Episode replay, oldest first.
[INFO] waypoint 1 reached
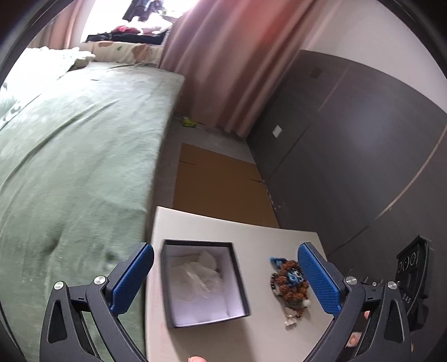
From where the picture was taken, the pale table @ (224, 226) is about 34 cm away.
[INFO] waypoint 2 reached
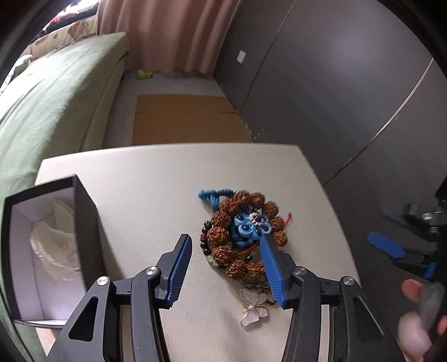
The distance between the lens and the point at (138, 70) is 102 cm.
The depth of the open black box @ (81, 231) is 9 cm.
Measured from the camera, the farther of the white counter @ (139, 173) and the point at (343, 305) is the white counter @ (139, 173).
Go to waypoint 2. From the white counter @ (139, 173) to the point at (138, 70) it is 144 cm.
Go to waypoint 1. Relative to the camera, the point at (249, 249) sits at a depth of 33 cm.
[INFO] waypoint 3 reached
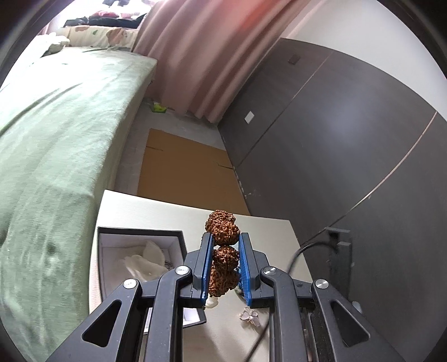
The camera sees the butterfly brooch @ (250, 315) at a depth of 22 cm.
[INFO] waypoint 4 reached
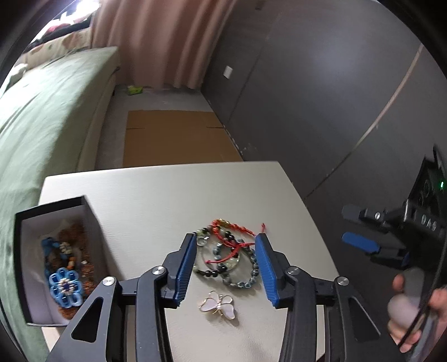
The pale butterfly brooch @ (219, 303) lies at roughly 16 cm from the camera.
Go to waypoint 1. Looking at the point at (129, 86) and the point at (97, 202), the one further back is the point at (129, 86).
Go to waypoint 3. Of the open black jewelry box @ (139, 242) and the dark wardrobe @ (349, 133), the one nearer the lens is the open black jewelry box.
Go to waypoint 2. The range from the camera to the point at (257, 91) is 86 cm.
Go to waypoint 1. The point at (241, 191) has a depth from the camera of 117 cm.
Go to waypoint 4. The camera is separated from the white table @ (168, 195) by 22 cm.
